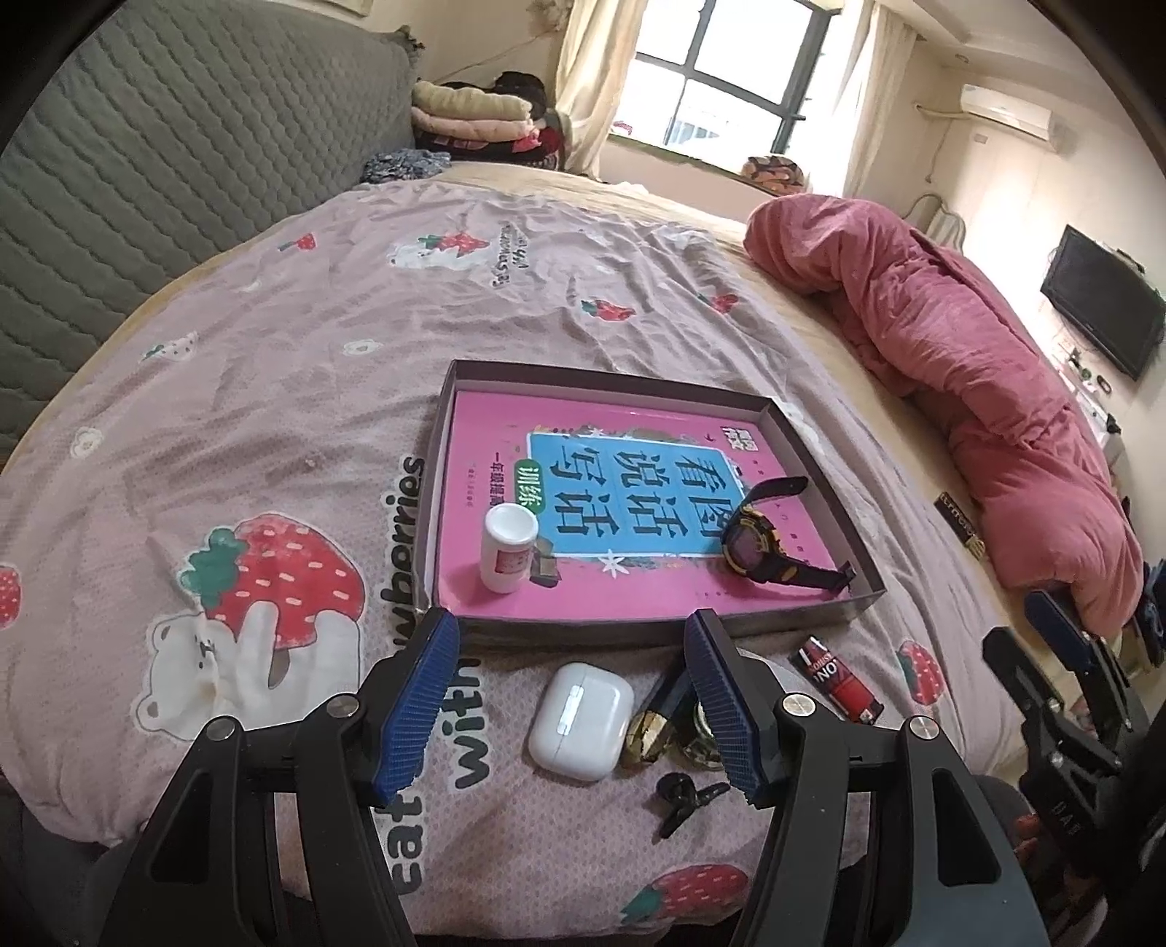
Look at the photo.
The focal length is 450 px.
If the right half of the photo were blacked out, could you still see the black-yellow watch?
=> no
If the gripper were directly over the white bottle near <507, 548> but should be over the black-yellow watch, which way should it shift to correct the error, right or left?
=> right
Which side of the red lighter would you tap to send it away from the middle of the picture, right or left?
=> left
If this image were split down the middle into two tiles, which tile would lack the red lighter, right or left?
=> left
